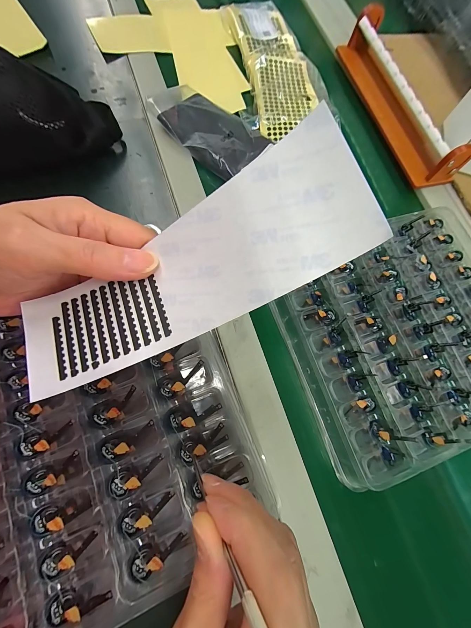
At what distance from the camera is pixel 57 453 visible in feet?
0.567

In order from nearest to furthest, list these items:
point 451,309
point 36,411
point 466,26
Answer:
point 36,411
point 451,309
point 466,26

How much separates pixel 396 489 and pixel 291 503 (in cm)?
57.0

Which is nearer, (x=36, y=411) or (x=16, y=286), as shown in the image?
(x=16, y=286)

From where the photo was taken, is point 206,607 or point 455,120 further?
point 455,120

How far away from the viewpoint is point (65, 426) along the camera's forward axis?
17.7cm

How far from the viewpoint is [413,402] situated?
25.4cm

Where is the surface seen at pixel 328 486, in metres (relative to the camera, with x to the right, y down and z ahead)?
(0.257, 0.477, 0.682)

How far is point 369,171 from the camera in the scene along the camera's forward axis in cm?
47.0

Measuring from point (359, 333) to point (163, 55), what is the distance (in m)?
0.508

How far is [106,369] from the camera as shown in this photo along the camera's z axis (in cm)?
13.8

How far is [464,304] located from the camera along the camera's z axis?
30.0 cm

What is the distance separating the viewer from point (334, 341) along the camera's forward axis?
0.886 ft

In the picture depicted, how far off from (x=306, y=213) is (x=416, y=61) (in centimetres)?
68.9

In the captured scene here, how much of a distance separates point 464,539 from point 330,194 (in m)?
0.761

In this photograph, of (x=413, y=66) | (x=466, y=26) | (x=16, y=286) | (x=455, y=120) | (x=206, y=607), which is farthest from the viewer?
(x=413, y=66)

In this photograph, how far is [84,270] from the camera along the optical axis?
0.132 metres

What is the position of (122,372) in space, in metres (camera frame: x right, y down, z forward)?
(-0.086, 0.045, 0.195)

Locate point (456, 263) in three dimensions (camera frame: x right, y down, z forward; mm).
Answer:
(274, -61, 316)

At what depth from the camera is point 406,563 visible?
0.494 m

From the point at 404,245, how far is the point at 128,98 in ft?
1.371
